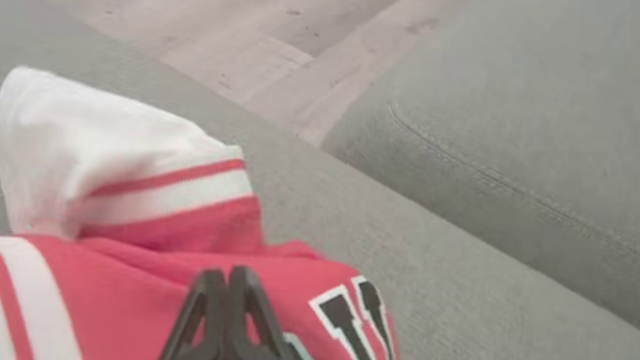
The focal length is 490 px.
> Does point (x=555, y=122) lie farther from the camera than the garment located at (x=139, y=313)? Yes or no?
yes
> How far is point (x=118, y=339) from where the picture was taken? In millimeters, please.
102 mm
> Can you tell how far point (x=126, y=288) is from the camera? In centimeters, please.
11.0 cm
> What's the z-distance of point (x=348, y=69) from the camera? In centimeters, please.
116.1 cm
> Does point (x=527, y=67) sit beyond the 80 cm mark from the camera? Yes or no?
no
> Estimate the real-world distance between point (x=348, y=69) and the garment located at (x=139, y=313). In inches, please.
43.0 in
